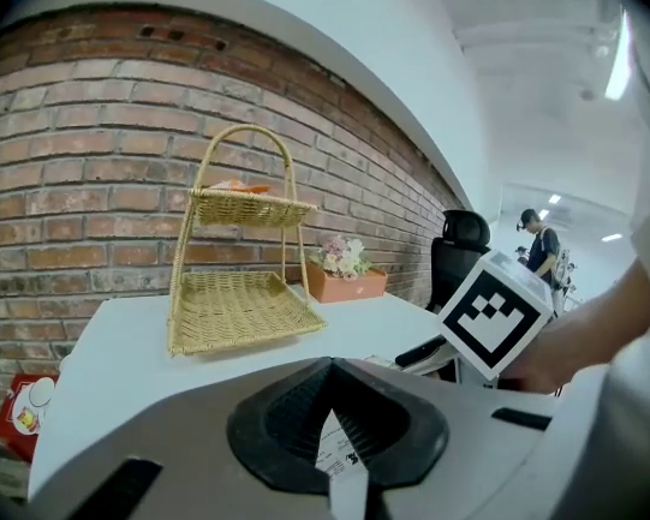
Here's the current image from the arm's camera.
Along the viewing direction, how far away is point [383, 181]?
It's about 73.1 cm away.

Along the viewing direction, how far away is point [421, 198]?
It's about 98.2 cm away.

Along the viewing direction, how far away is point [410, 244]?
It's about 101.6 cm away.

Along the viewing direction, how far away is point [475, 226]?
It's about 70.3 cm away.

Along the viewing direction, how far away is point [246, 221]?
It's about 22.1 cm away.

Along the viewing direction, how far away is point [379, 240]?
It's about 80.5 cm away.

